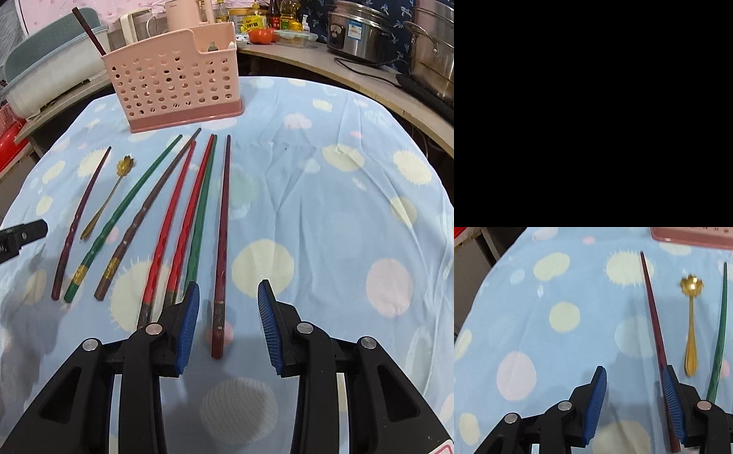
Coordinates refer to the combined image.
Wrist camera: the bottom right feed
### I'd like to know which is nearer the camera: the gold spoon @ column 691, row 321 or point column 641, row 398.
point column 641, row 398

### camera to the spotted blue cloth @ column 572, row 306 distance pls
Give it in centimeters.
20.2 cm

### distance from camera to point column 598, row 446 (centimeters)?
13.5 cm

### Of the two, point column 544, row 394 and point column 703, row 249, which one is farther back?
point column 703, row 249

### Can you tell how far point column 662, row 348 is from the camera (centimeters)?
16.5 cm

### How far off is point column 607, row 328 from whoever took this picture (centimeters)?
18.5 cm

